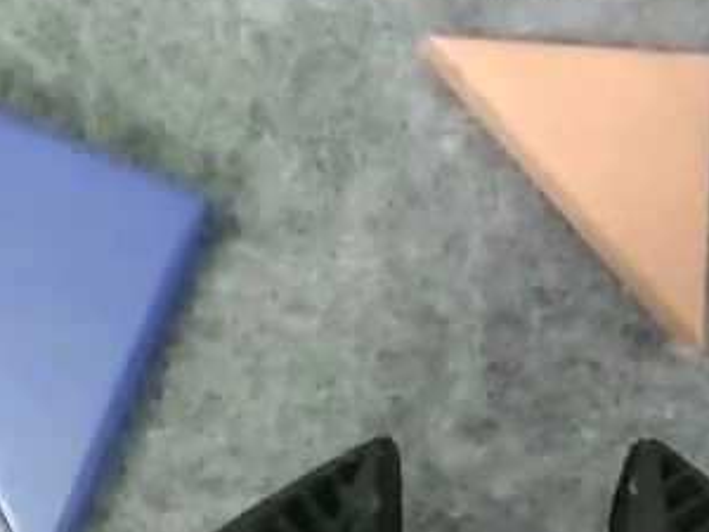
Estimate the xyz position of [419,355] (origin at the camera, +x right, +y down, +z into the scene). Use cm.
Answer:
(0.8, 1.1, 12.9)

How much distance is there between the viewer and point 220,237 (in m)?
0.13

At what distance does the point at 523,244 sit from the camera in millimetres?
129

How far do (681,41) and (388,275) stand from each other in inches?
1.82

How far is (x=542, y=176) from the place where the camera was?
12.2 centimetres

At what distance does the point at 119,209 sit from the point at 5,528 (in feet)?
0.12

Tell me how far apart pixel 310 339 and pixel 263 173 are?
0.067ft

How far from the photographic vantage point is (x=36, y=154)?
0.12 meters

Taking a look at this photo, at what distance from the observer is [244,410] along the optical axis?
129 millimetres

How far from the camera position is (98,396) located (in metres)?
0.12

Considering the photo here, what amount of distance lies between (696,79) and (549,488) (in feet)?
0.17

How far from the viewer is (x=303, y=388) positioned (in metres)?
0.13

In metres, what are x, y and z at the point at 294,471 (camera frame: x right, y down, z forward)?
(-0.007, 0.025, 0.129)

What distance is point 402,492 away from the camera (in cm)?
12.8

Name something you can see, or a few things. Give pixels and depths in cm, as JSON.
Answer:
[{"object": "blue triangle", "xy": [15, 270], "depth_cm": 11.9}, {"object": "small tan triangle", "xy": [603, 161], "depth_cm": 12.0}]
